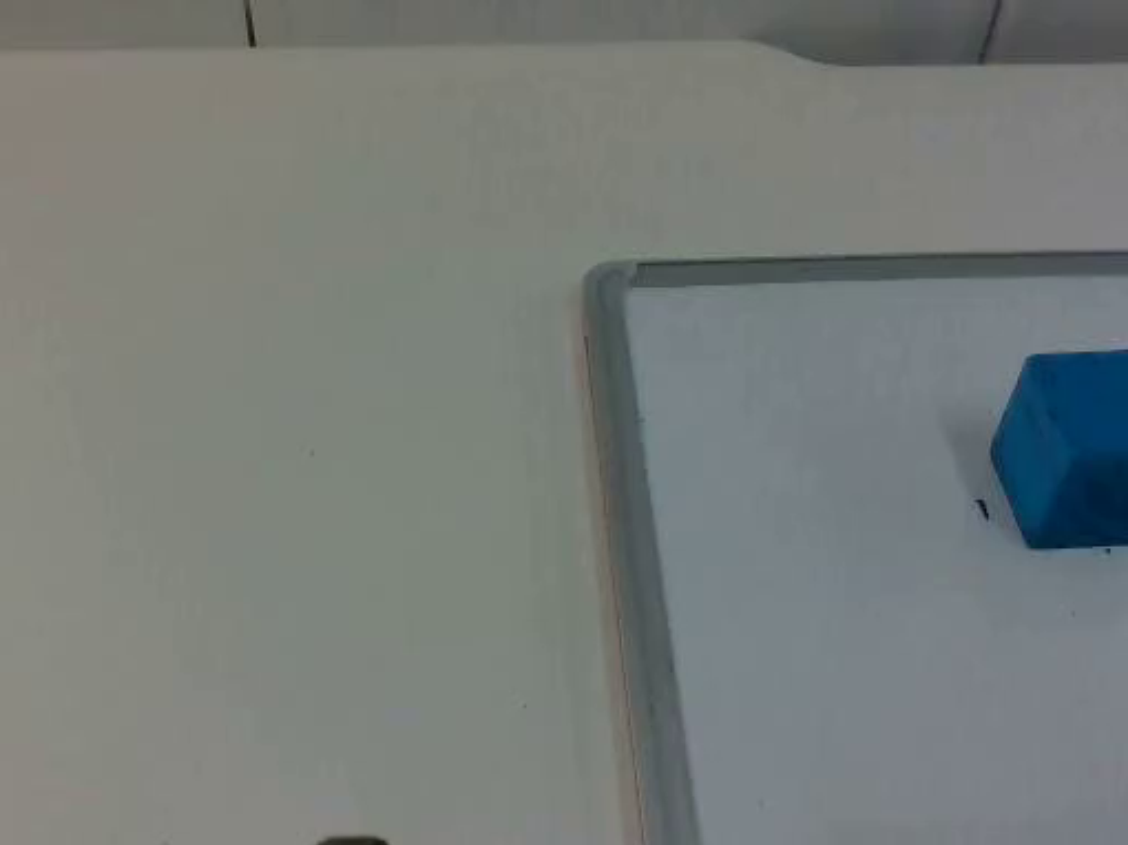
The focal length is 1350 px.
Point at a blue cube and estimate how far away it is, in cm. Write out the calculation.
Position in the image: (1067, 450)
Endpoints: (1051, 352), (1051, 549)
Span in pixels = 549 - 352 = 197 px
True span ~ 6.9 cm
Depth = focal length * true span / span in pixels = 1350 * 6.9 / 197 = 47.3 cm
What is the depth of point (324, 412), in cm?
54.6
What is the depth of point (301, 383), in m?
0.556
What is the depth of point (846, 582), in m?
0.482
